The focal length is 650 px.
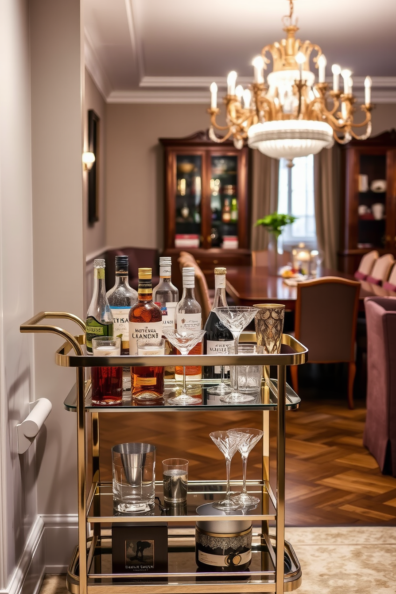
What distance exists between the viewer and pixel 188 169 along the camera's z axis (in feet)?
25.0

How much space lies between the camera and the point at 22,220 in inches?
79.8

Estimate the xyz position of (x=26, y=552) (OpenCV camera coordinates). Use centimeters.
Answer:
(-53, 79, 200)

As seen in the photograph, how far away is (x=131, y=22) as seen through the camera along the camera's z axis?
16.6ft

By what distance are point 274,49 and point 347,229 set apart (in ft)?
10.5

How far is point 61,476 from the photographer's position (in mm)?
2250

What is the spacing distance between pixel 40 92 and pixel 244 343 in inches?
43.5

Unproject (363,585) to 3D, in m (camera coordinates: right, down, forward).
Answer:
(0.55, 0.95, 2.14)

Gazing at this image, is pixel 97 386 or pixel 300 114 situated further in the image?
pixel 300 114

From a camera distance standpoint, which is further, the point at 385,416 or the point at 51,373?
the point at 385,416

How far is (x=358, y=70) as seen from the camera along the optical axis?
686cm

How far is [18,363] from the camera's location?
1969 millimetres

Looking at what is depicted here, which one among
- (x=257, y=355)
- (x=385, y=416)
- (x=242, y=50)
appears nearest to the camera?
(x=257, y=355)

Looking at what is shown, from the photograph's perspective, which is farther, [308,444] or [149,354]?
[308,444]

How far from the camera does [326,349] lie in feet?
14.0

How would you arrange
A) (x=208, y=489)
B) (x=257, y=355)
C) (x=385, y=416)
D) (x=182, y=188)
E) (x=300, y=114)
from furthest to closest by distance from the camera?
(x=182, y=188) > (x=300, y=114) > (x=385, y=416) > (x=208, y=489) > (x=257, y=355)

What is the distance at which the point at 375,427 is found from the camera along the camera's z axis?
11.0 feet

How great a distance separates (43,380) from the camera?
2.22m

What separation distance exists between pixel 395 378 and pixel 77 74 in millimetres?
2013

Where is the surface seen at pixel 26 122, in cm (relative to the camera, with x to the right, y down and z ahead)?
(-55, -56, 208)

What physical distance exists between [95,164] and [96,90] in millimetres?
789

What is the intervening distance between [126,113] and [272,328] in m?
6.50

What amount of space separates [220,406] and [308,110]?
10.9ft
